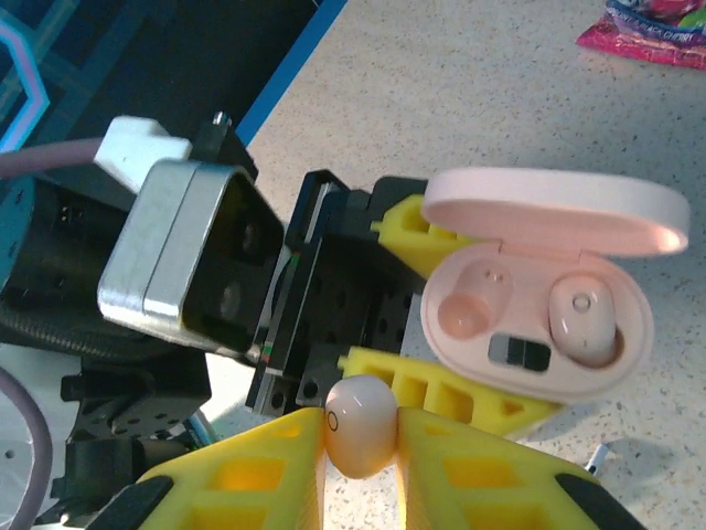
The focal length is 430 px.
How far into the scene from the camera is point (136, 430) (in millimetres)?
242

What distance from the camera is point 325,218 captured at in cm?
15.9

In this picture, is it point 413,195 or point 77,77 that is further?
point 77,77

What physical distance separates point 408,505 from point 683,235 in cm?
7.5

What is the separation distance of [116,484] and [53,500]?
0.148 ft

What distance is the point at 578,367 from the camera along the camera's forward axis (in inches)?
4.30

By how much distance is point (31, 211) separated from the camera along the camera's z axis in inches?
5.82

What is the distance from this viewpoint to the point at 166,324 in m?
0.092

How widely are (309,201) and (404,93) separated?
356mm

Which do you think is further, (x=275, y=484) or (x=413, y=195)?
(x=413, y=195)

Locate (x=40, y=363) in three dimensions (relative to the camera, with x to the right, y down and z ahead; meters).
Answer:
(-0.144, 0.043, 0.196)

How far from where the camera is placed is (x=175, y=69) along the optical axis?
560 millimetres

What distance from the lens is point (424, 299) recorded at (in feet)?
0.428

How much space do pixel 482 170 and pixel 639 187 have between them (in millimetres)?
30

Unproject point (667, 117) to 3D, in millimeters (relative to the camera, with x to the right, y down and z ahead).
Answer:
(235, -114, 321)

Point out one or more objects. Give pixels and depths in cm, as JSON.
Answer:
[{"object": "case", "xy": [541, 320], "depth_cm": 11.5}]

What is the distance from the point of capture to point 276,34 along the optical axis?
62.4 cm

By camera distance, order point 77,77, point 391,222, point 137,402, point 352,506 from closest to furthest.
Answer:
point 391,222 → point 137,402 → point 352,506 → point 77,77
